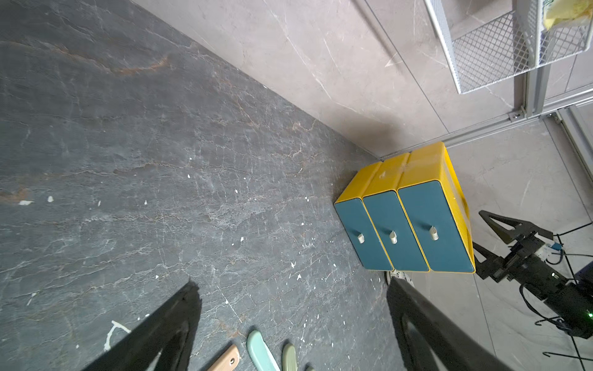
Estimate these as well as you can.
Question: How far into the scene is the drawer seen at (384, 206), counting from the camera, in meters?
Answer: 0.43 meters

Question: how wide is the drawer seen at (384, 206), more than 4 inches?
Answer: no

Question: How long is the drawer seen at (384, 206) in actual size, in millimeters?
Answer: 181 millimeters

